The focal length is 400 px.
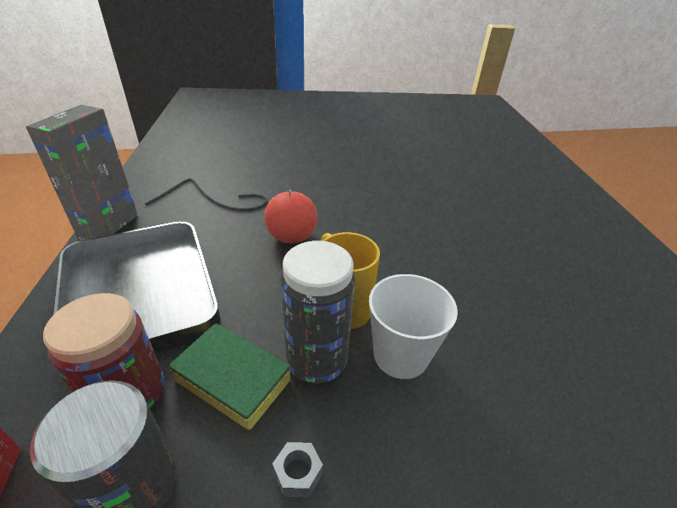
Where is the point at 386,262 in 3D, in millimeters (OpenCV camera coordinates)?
(72, 12, 604)

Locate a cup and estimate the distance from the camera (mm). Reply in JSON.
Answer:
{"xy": [412, 317], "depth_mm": 478}

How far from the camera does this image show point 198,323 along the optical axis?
463 mm

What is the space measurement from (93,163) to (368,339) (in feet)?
1.469

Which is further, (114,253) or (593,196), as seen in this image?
(593,196)

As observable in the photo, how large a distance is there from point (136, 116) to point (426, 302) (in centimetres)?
155.6

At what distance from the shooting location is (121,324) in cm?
34.7

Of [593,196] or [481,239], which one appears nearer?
[481,239]

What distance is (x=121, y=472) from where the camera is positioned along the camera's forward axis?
0.912ft

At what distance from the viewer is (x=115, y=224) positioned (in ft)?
2.054

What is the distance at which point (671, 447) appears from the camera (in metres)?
0.403

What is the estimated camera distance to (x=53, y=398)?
1.360 ft

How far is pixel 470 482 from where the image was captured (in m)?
0.369

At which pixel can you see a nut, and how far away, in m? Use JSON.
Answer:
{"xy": [290, 456], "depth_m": 0.368}

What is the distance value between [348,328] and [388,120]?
0.767 meters

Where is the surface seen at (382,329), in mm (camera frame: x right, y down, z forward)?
(43, 75, 401)

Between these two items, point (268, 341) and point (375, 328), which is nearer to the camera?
point (375, 328)

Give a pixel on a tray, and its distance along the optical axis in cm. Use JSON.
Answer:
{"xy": [145, 279], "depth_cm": 54.9}

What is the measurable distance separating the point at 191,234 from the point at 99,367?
1.019 ft

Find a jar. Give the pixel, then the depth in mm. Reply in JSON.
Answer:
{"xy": [317, 309], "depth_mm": 360}

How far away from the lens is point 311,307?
1.178 ft
